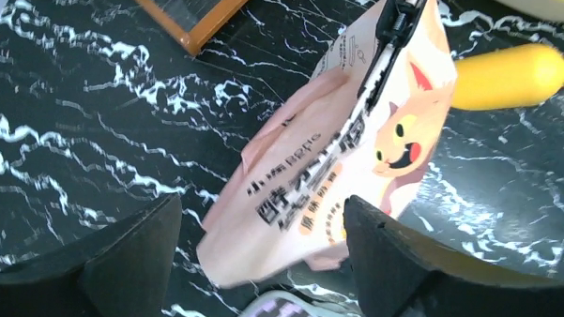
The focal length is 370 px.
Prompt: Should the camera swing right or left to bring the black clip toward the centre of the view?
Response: right

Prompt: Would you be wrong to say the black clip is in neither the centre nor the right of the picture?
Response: yes

